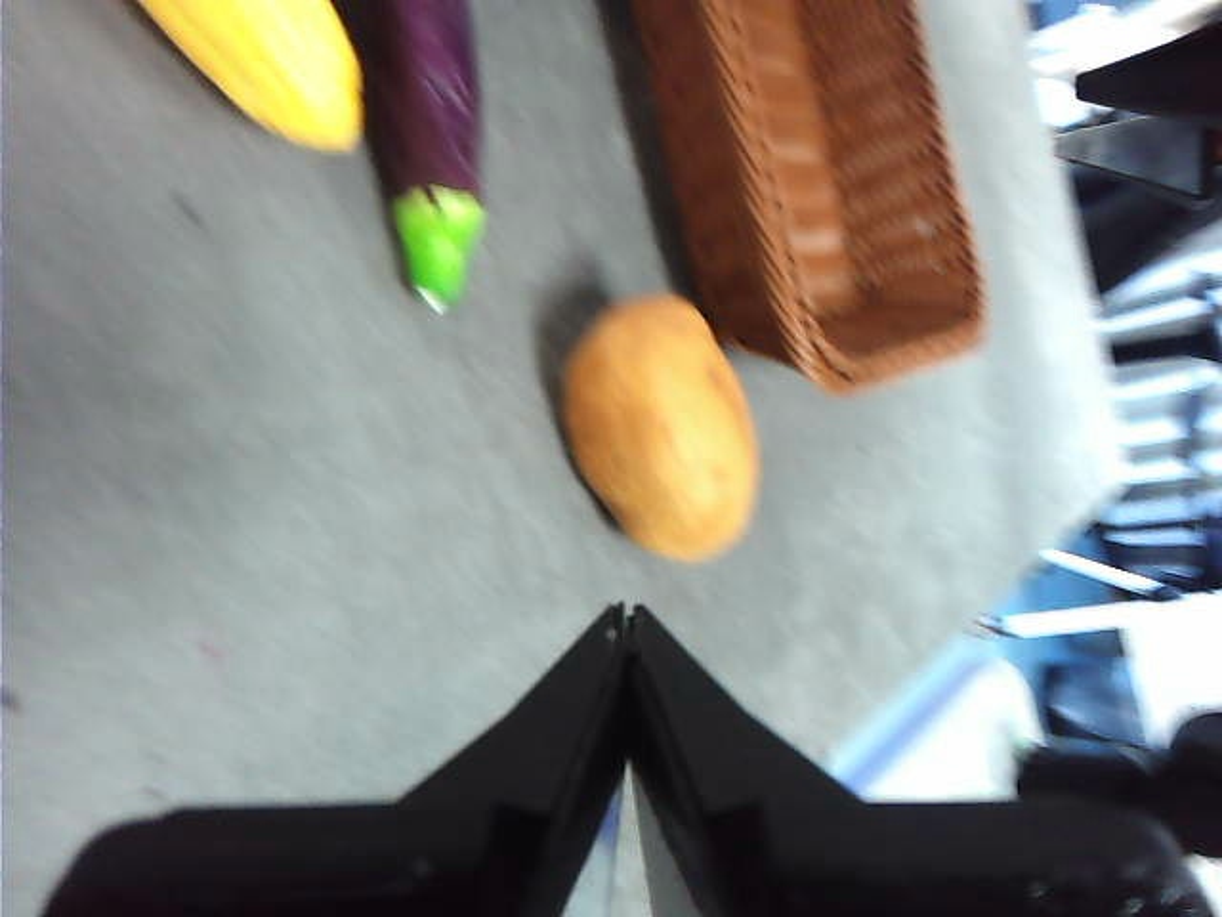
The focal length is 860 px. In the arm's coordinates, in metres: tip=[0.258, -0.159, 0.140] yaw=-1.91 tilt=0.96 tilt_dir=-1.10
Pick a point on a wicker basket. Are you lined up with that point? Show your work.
Wicker basket: pixel (812, 176)
Going straight down, the gripper lands at: (269, 668)
Gap right in the image ≈ 0.255 m
Gap up in the image ≈ 0.257 m
Image right, in the arm's axes = (cos(yaw), sin(yaw)) = (cos(-1.91), sin(-1.91)) = (-0.333, -0.943)
Image up, in the arm's axes = (-sin(yaw), cos(yaw)) = (0.943, -0.333)
Move = gap right × image right + gap up × image up = 0.255 × (-0.333, -0.943) + 0.257 × (0.943, -0.333) = (0.157, -0.326) m
New position = tip + move = (0.258, -0.159) + (0.157, -0.326) = (0.415, -0.485) m
Distance to move = √(0.157² + (-0.326)²) = 0.362 m
Lined up (within 0.02 m)? 0.362 ≥ 0.02, so no
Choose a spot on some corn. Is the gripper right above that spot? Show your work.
Corn: pixel (277, 56)
Going straight down, the gripper lands at: (269, 668)
Gap right in the image ≈ -0.028 m
Gap up in the image ≈ 0.146 m
Image right, in the arm's axes = (cos(yaw), sin(yaw)) = (cos(-1.91), sin(-1.91)) = (-0.333, -0.943)
Image up, in the arm's axes = (-sin(yaw), cos(yaw)) = (0.943, -0.333)
Move = gap right × image right + gap up × image up = -0.028 × (-0.333, -0.943) + 0.146 × (0.943, -0.333) = (0.147, -0.022) m
New position = tip + move = (0.258, -0.159) + (0.147, -0.022) = (0.405, -0.181) m
Distance to move = √(0.147² + (-0.022)²) = 0.149 m
Lined up (within 0.02 m)? 0.149 ≥ 0.02, so no
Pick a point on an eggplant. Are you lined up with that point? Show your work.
Eggplant: pixel (413, 46)
Going straight down, the gripper lands at: (269, 668)
Gap right in the image ≈ 0.008 m
Gap up in the image ≈ 0.170 m
Image right, in the arm's axes = (cos(yaw), sin(yaw)) = (cos(-1.91), sin(-1.91)) = (-0.333, -0.943)
Image up, in the arm's axes = (-sin(yaw), cos(yaw)) = (0.943, -0.333)
Move = gap right × image right + gap up × image up = 0.008 × (-0.333, -0.943) + 0.170 × (0.943, -0.333) = (0.158, -0.064) m
New position = tip + move = (0.258, -0.159) + (0.158, -0.064) = (0.416, -0.223) m
Distance to move = √(0.158² + (-0.064)²) = 0.170 m
Lined up (within 0.02 m)? 0.170 ≥ 0.02, so no
